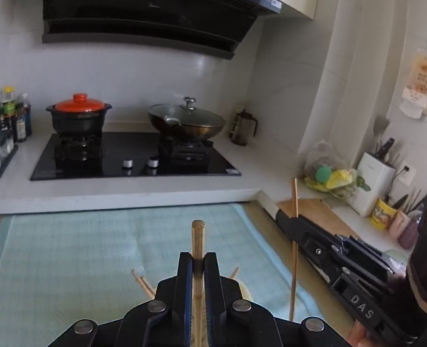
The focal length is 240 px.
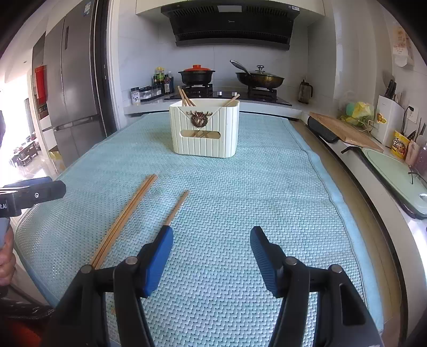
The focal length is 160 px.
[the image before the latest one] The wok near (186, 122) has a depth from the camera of 31.4 inches.
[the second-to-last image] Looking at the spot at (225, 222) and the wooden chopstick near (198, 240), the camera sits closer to the wooden chopstick near (198, 240).
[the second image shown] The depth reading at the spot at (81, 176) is 13.4 inches.
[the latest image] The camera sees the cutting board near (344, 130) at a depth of 15.5 inches.
